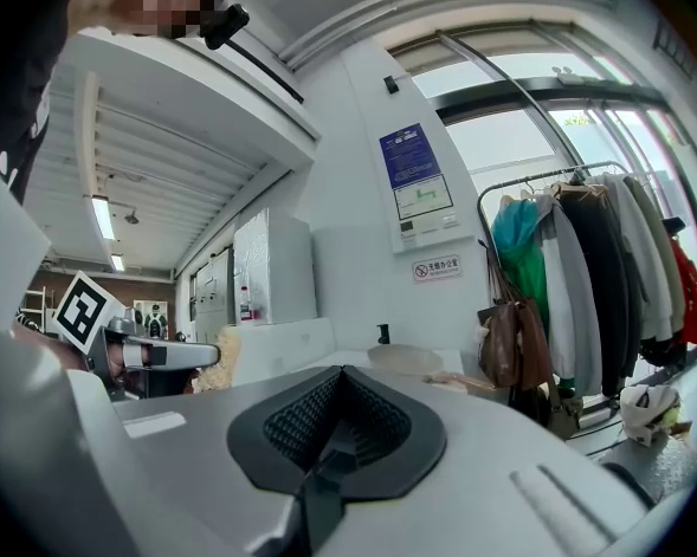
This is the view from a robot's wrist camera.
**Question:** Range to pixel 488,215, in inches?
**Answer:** 28.7 in.

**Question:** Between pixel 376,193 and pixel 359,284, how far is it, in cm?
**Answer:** 59.5 cm.

